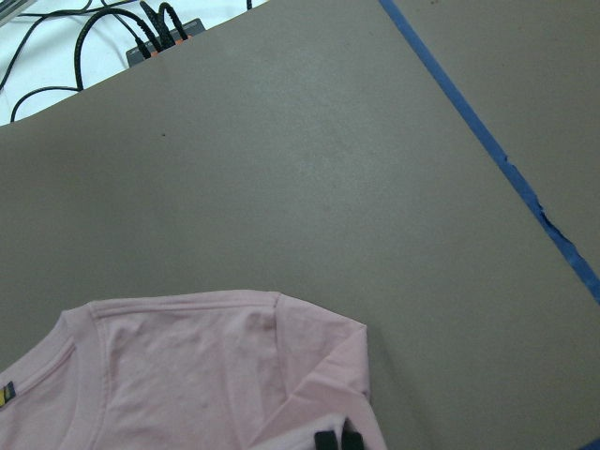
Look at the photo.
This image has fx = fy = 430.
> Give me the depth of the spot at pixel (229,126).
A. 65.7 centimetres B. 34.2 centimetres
B
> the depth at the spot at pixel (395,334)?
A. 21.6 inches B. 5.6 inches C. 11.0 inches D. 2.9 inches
C
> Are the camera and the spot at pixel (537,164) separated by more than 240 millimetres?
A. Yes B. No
A
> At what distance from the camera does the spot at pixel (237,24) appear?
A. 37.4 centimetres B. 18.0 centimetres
A
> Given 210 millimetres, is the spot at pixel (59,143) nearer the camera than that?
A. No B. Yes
A
